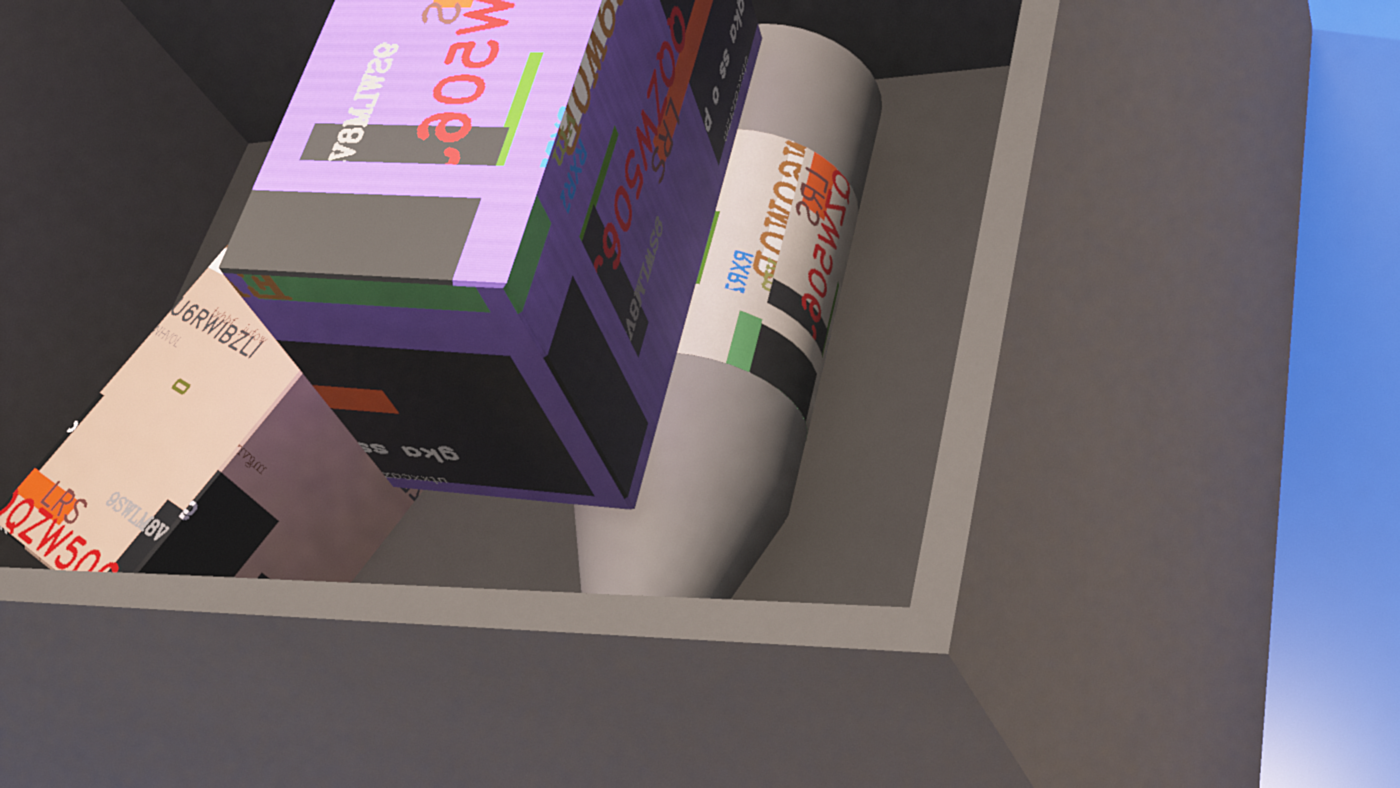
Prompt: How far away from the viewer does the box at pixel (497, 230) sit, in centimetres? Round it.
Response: It's roughly 34 cm from the lens.

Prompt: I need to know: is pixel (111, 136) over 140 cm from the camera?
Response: no

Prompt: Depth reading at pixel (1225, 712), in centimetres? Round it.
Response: About 34 cm from the camera.

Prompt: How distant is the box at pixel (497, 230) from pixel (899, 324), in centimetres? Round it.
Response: About 18 cm, straight-line.

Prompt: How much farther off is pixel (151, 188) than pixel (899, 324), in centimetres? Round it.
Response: The gap is 13 cm.

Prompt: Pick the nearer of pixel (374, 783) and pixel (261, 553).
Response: Should be pixel (374, 783).

